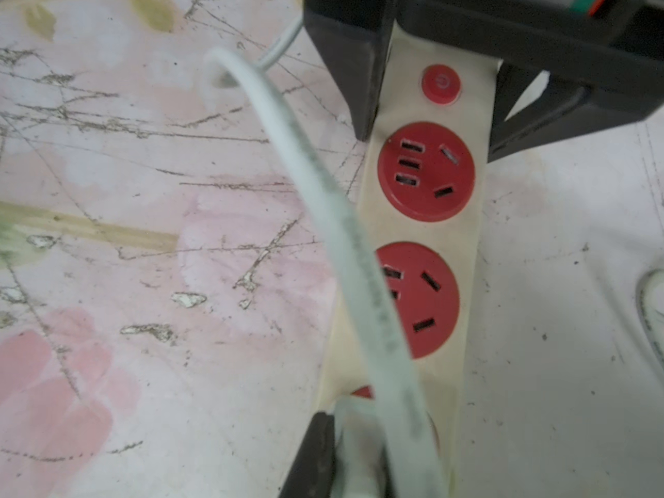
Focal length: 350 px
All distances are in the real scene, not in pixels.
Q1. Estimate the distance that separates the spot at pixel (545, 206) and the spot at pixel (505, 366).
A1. The spot at pixel (545, 206) and the spot at pixel (505, 366) are 7.3 cm apart.

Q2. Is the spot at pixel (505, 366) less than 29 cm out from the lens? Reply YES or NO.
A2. YES

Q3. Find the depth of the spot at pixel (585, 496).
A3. As far as I can tell, the spot at pixel (585, 496) is 13.7 cm from the camera.

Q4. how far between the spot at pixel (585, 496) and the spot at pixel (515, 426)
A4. The segment joining the spot at pixel (585, 496) and the spot at pixel (515, 426) has a length of 3.7 cm.

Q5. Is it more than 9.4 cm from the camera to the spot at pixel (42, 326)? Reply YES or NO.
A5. YES

